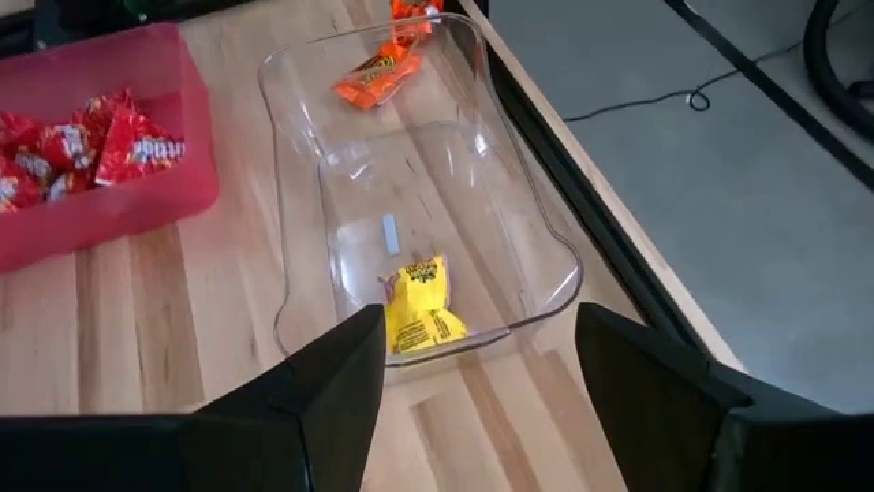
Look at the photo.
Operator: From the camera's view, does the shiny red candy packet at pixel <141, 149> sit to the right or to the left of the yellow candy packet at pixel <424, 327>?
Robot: left
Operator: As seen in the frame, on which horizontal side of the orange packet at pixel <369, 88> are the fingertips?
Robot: right
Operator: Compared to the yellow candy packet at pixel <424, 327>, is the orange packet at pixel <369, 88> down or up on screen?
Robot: up
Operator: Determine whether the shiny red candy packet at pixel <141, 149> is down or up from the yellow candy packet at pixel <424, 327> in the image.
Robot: up
